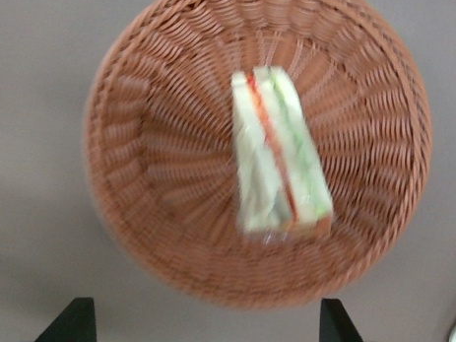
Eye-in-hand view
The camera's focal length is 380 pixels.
Prompt: Using the camera's axis convention (x right, y down, z forward), give the vector in millimeters that goes from the gripper's fingertips to the sandwich.
Response: [43, -41, 90]

